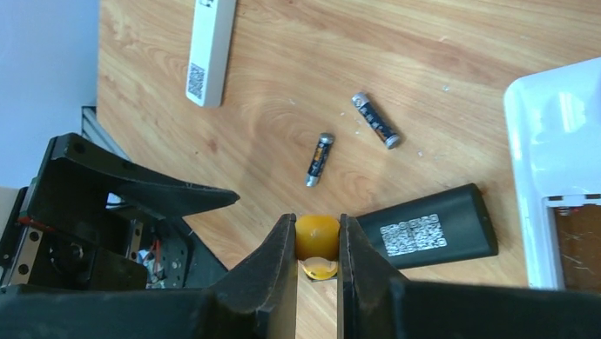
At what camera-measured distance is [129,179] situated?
0.26m

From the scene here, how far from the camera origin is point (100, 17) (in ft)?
1.88

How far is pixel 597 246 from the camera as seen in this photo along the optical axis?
0.497 feet

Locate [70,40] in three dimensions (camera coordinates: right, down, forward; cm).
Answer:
(-36.6, -20.6, 61.4)

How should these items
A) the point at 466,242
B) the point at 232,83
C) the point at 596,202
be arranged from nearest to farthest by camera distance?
the point at 596,202 → the point at 466,242 → the point at 232,83

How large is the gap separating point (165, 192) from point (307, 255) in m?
0.18

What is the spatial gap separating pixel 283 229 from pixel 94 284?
0.18 m

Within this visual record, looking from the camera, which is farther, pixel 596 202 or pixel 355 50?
pixel 355 50

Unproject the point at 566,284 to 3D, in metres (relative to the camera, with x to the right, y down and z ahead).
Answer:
(0.121, 0.052, 0.161)

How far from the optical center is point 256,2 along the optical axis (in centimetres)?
31.5

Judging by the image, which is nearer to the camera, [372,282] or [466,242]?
[372,282]

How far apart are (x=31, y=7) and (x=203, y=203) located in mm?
492

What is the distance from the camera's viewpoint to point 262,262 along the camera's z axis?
0.313ft

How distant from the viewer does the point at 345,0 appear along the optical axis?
250mm

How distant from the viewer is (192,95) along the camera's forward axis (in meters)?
0.36

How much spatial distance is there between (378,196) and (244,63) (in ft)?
0.58

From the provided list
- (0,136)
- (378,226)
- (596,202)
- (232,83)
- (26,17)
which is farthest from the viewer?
(0,136)

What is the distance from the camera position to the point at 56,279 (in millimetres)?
231

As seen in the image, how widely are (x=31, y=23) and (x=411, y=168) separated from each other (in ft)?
2.03

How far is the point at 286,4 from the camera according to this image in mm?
291

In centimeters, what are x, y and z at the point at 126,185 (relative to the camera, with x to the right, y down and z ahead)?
(-12.1, 1.1, 26.4)

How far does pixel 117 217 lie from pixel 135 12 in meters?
0.32

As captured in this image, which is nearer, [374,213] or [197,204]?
[374,213]
